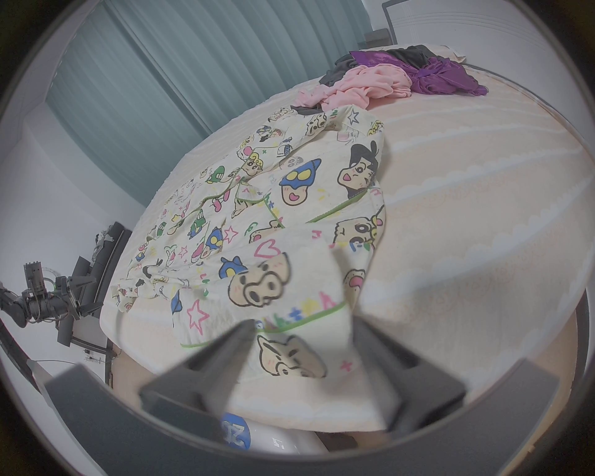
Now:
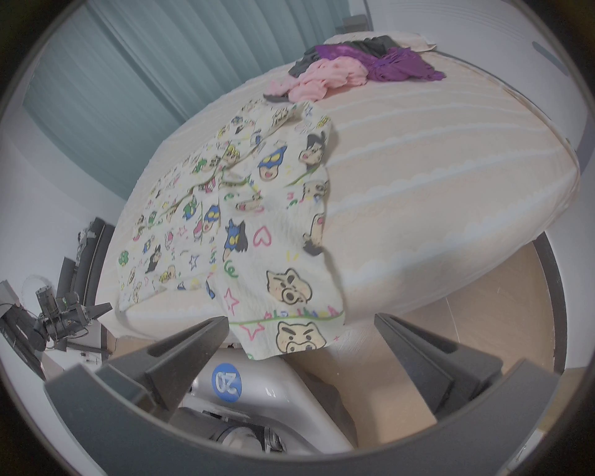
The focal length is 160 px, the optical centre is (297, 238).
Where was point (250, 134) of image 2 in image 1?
[279, 142]
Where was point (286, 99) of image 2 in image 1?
[319, 111]
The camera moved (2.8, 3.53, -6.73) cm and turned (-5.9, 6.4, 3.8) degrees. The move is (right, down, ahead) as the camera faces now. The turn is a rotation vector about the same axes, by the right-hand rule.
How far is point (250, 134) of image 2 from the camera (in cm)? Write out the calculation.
Same point in image 1: (279, 142)
Lens distortion: too large to triangulate
Depth: about 30.7 cm
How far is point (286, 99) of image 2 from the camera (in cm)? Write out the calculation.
Same point in image 1: (319, 111)
Lens distortion: too large to triangulate
Depth: about 35.1 cm
